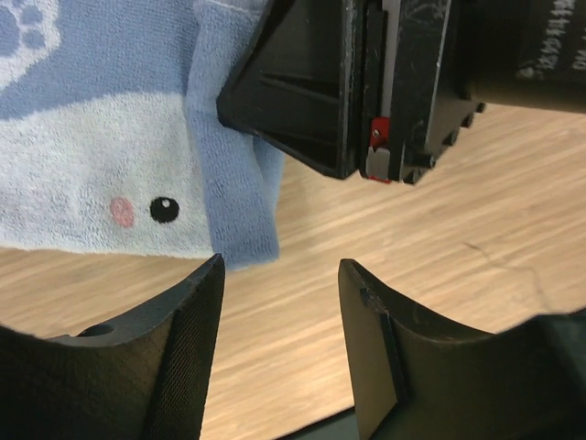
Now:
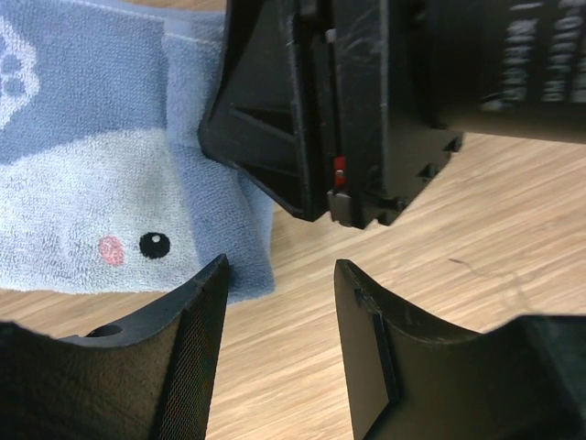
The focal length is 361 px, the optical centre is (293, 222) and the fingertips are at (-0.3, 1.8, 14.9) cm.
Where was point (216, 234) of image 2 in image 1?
[230, 198]
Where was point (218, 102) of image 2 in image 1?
[247, 68]
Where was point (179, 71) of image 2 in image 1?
[211, 36]
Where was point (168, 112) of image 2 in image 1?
[192, 77]
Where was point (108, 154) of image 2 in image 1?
[126, 115]
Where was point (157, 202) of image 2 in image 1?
[170, 166]
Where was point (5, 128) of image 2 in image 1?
[19, 81]
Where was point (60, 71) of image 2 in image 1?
[83, 27]
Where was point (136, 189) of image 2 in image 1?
[152, 152]
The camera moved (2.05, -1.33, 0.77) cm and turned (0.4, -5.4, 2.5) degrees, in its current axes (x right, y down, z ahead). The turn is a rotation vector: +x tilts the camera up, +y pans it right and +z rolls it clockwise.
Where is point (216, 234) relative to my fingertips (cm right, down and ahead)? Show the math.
Match in image 1: (230, 198)
Lens distortion: small
Corrected for the turn = (230, 198) rotated by (-0.4, 5.4, -2.5) degrees = (264, 203)
Disparity in x = 264 - 216 = 48 px
Pixels from centre = 264 - 293 = -29 px
Depth = (focal length * move right - pixels from centre * move ahead) / disparity = (361 * 2.05 - (-29) * 0.77) / 48 = (740.05 - (-22.33)) / 48 = 762.38 / 48 = 15.9 cm
Right of the camera = (x - centre x) * depth / focal length = (216 - 293) * 15.9 / 361 = -3.4 cm
Down from the camera = (y - centre y) * depth / focal length = (234 - 222) * 15.9 / 361 = 0.5 cm
Offset = (right, down, depth) - fingertips = (-3.4, 0.5, 15.9) - (-0.3, 1.8, 14.9) = (-3.1, -1.3, 1.0) cm
Is that point where the fingertips would close? no
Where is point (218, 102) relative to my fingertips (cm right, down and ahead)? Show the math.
Match in image 1: (247, 68)
Lens distortion: small
Corrected for the turn = (247, 68) rotated by (-0.4, 5.4, -2.5) degrees = (275, 74)
Disparity in x = 275 - 218 = 57 px
Pixels from centre = 275 - 293 = -18 px
Depth = (focal length * move right - pixels from centre * move ahead) / disparity = (361 * 2.05 - (-18) * 0.77) / 57 = (740.05 - (-13.86)) / 57 = 753.91 / 57 = 13.2 cm
Right of the camera = (x - centre x) * depth / focal length = (218 - 293) * 13.2 / 361 = -2.7 cm
Down from the camera = (y - centre y) * depth / focal length = (102 - 222) * 13.2 / 361 = -4.4 cm
Offset = (right, down, depth) - fingertips = (-2.7, -4.4, 13.2) - (-0.3, 1.8, 14.9) = (-2.4, -6.2, -1.7) cm
Is that point where the fingertips would close? no
